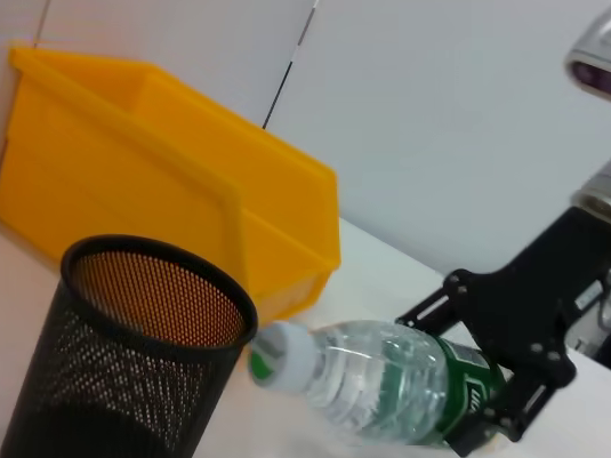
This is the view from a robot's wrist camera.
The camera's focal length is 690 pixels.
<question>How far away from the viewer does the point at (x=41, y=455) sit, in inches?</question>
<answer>About 11.0 inches.</answer>
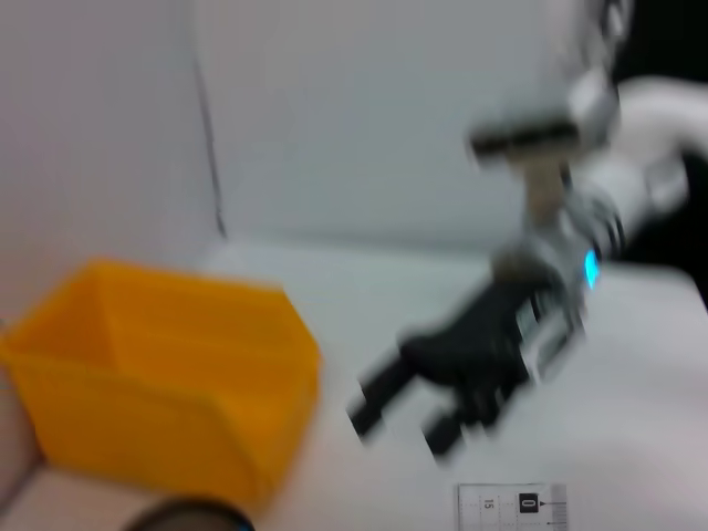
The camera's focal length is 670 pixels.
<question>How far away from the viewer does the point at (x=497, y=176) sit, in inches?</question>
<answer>About 33.3 inches.</answer>
